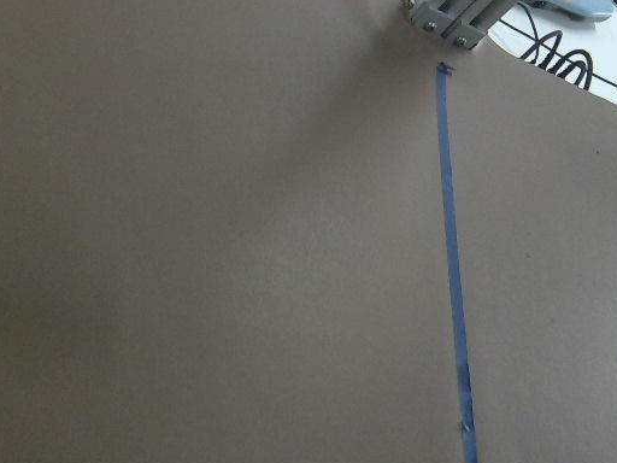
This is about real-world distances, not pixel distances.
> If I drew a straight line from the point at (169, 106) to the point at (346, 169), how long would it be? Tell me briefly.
Looks like 122 millimeters.
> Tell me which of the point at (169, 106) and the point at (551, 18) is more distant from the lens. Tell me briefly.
The point at (551, 18), I'd say.
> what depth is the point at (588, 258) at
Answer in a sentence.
The point at (588, 258) sits about 461 millimeters away.
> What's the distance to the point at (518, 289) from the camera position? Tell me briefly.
Estimated at 408 millimeters.
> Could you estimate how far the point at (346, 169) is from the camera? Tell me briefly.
377 millimeters from the camera.
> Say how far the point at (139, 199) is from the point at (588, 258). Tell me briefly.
Around 360 millimeters.
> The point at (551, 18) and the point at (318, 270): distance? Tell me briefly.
Somewhere around 673 millimeters.
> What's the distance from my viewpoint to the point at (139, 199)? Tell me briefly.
Around 300 millimeters.
